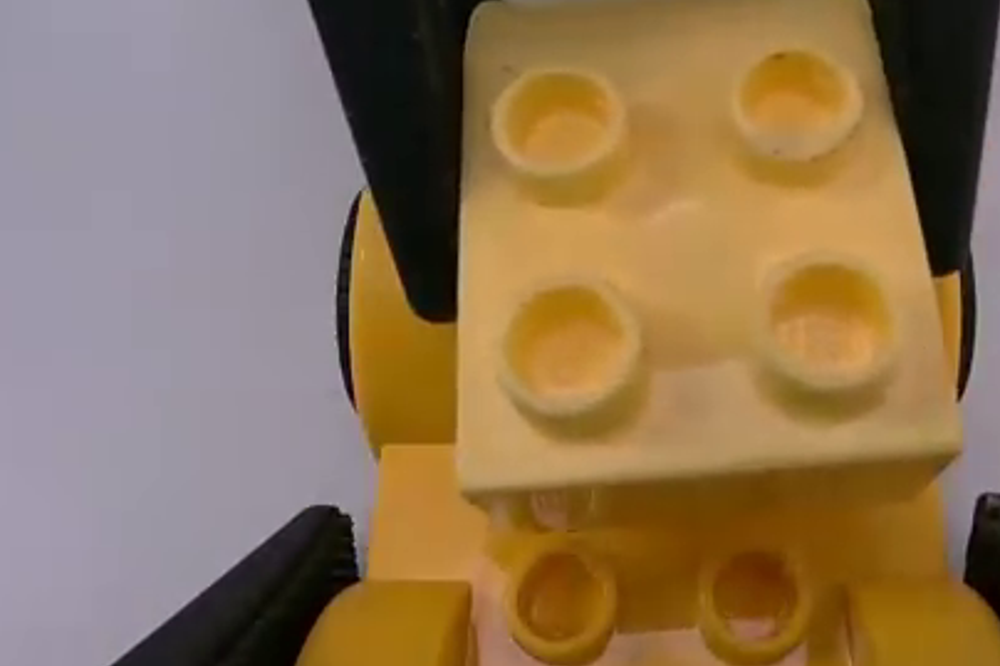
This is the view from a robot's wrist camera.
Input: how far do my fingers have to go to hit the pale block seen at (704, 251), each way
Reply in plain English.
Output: Approximately 3 mm right, 39 mm up and 9 mm back.
